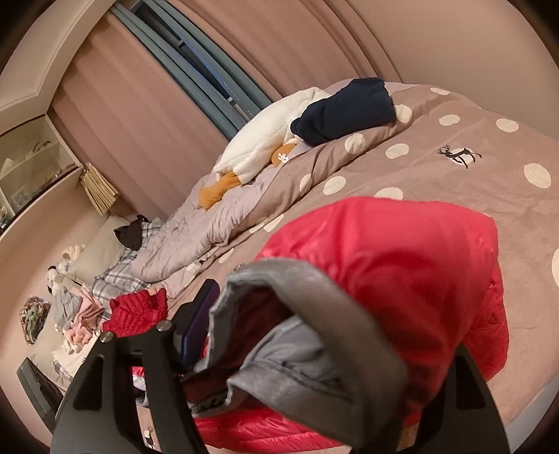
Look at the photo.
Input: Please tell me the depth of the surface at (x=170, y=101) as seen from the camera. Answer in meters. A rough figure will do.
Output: about 1.04 meters
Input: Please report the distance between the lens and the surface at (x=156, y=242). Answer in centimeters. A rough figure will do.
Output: about 99 centimeters
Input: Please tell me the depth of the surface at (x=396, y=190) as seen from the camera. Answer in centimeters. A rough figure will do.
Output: about 37 centimeters
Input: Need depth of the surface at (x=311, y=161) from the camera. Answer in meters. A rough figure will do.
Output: about 0.54 meters
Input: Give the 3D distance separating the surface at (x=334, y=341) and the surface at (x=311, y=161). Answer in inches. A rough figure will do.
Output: about 21 inches
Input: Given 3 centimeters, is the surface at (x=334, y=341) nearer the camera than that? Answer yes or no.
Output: no
